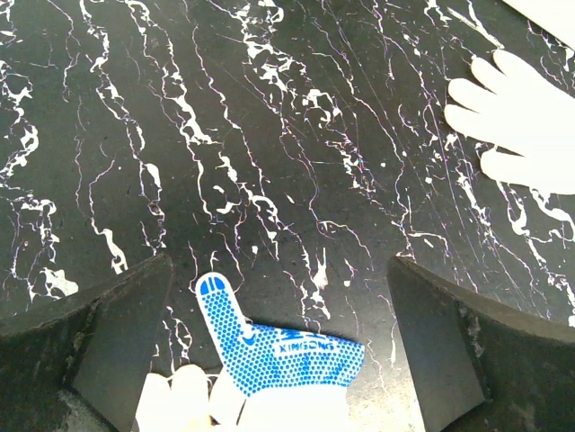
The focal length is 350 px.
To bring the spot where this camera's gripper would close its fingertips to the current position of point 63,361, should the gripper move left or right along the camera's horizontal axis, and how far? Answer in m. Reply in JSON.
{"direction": "left", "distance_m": 0.048}

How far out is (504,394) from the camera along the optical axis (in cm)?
7.1

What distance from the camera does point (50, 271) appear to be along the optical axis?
31.1 cm

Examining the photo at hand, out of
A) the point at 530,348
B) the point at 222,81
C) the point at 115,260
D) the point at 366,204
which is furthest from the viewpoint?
the point at 222,81

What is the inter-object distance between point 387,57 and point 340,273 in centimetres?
24.7

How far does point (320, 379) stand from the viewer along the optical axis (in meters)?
0.28

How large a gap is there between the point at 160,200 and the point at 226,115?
0.11 metres

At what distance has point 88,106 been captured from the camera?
351 millimetres

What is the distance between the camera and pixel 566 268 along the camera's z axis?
344 mm

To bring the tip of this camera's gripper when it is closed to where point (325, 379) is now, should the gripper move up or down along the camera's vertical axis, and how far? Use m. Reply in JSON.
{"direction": "down", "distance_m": 0.110}

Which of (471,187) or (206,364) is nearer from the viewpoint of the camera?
(206,364)

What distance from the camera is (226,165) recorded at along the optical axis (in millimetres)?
346

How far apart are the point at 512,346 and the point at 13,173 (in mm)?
403

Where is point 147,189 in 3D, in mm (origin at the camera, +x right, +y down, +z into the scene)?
(-127, -28, 335)

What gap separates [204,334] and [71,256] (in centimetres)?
14.0

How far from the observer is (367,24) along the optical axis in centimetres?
39.9

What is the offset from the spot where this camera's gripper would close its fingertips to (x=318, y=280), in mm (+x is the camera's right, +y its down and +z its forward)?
(36, 38, 176)

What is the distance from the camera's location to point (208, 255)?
32.4cm

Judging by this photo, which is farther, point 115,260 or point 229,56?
point 229,56

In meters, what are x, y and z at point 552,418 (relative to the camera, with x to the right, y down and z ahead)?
(0.049, 0.035, 0.062)

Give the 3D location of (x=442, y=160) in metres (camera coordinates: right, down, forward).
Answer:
(0.168, -0.061, 0.363)

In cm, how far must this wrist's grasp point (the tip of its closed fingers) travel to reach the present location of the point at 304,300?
18.0

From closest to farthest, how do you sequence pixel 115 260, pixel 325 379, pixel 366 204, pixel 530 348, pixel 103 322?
1. pixel 530 348
2. pixel 103 322
3. pixel 325 379
4. pixel 115 260
5. pixel 366 204

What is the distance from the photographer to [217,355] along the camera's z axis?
30.3 cm

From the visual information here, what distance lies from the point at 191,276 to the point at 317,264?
11.5 centimetres

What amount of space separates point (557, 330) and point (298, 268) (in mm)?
259

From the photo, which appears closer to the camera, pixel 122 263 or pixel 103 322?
pixel 103 322
